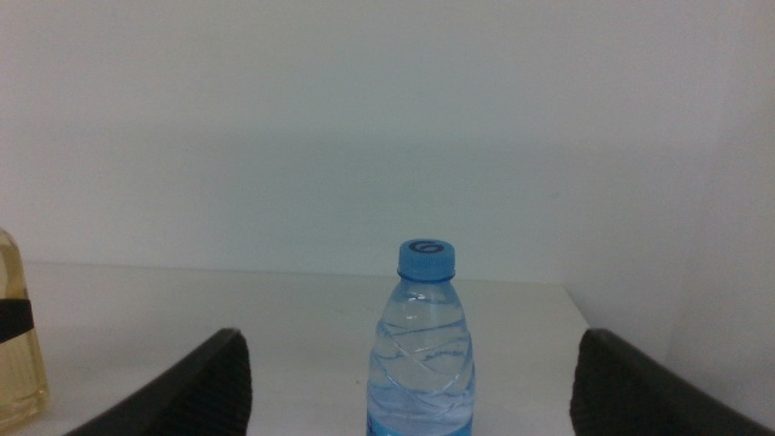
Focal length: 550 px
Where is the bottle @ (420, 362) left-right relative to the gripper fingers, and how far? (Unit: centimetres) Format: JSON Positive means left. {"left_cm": -1.3}
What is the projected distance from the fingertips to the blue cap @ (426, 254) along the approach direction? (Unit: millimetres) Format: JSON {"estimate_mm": 174}
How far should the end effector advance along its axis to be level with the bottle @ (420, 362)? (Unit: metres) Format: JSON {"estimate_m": 0.154}
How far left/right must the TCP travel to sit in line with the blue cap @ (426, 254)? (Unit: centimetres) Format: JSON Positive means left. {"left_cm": -1.6}
